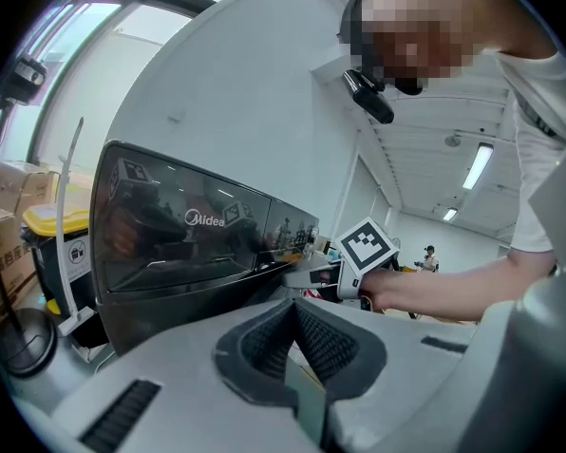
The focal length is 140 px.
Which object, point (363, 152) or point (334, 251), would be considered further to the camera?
point (363, 152)

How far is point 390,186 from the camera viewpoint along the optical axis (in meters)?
3.30

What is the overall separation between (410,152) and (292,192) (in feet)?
8.24

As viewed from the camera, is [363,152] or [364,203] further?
[364,203]

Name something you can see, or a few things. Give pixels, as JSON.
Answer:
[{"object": "machine", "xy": [176, 243]}]

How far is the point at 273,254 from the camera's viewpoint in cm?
26.9

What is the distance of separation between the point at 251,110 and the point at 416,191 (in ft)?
14.82

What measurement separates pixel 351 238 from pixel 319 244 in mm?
1659

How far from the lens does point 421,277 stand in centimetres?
14.5

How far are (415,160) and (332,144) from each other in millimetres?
2028

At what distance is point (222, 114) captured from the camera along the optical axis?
82.2 centimetres

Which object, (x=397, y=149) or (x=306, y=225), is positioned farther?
(x=397, y=149)

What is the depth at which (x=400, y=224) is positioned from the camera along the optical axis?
14.691ft

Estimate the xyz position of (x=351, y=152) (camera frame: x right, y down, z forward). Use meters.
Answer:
(1.008, -1.107, 1.848)

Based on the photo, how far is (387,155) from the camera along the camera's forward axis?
2.34 m

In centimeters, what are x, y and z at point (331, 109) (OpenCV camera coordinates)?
(57.2, -142.1, 139.1)

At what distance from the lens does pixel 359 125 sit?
5.640 feet

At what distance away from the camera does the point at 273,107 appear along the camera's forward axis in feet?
3.31
